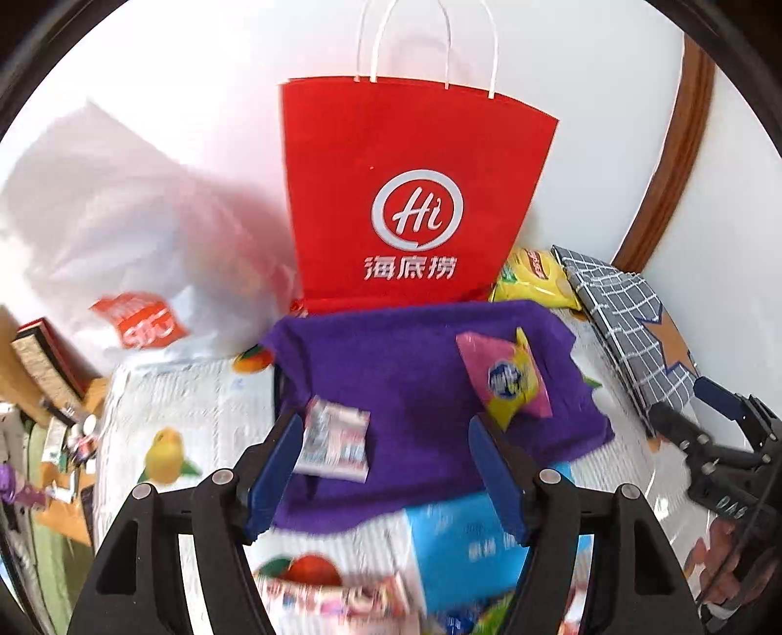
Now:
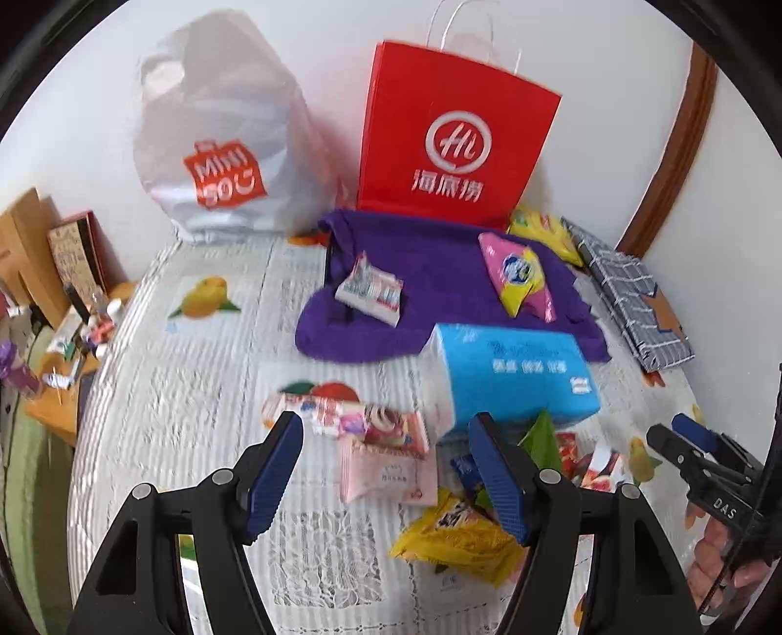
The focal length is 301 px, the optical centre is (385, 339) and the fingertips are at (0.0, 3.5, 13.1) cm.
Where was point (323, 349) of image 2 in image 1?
[293, 526]
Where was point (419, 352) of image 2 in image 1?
[393, 511]
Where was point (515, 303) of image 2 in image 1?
[505, 418]
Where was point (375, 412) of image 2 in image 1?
[353, 595]
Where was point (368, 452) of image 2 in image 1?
[352, 627]
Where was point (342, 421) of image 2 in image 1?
[322, 609]
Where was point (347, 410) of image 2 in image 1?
[325, 596]
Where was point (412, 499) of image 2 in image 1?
out of view
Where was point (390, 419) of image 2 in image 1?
[369, 596]
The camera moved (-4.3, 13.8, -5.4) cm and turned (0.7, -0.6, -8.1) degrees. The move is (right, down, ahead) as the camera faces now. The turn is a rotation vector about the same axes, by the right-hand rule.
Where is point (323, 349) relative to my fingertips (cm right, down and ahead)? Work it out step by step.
Same point in image 1: (293, 526)
Lens distortion: too large to triangulate
Depth by eye ≈ 25.5 cm
Right of the camera ≈ -5.4 cm
Down from the camera ≈ 0.8 cm
Offset = (right, down, depth) - fingertips = (-5.4, 0.8, 25.5) - (0.0, 3.5, 13.1) = (-5.4, -2.7, 12.4) cm
Is that point where the fingertips would close? no
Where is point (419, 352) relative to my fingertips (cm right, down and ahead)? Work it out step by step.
Same point in image 1: (393, 511)
Lens distortion: too large to triangulate
Depth by eye ≈ 27.6 cm
Right of the camera = (x - centre x) · depth / focal length = (419 - 385) · 27.6 / 301 = 3.1 cm
Down from the camera = (y - centre y) · depth / focal length = (352 - 339) · 27.6 / 301 = 1.2 cm
Offset = (right, down, depth) - fingertips = (3.1, 1.2, 27.6) - (0.0, 3.5, 13.1) = (3.1, -2.3, 14.5) cm
Is that point where the fingertips would close? no
